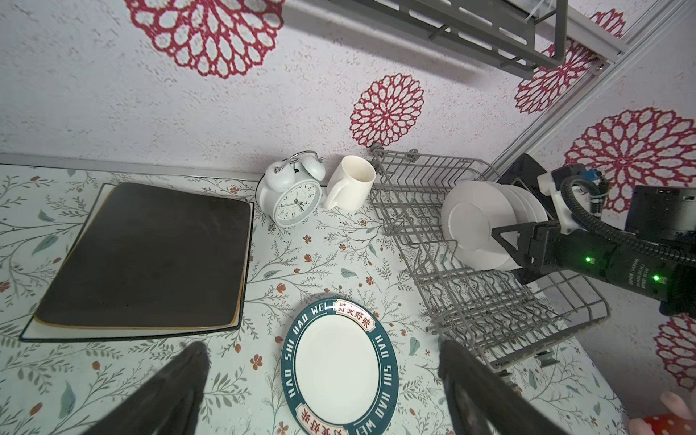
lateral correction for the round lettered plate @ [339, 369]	right
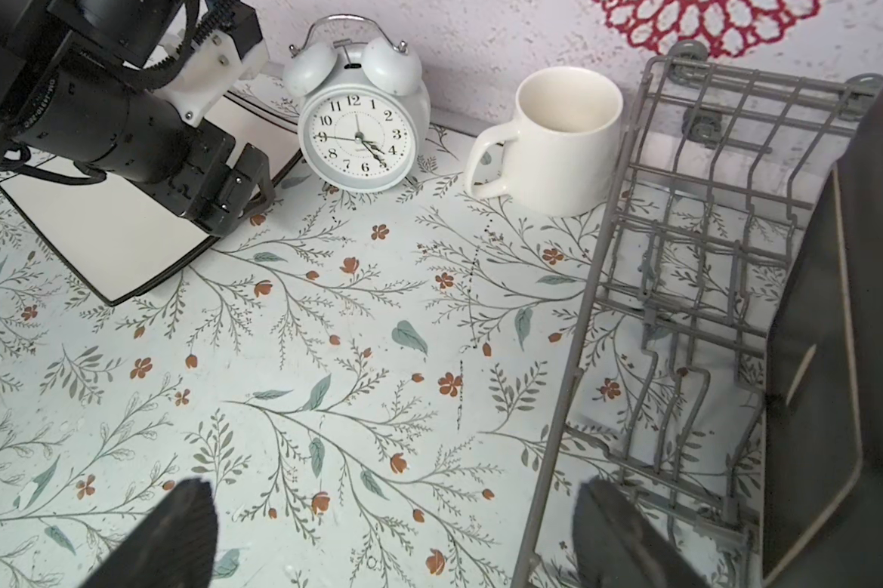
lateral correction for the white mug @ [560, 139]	right
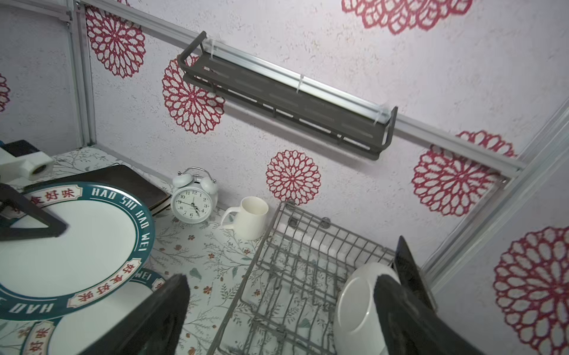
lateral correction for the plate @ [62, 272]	left
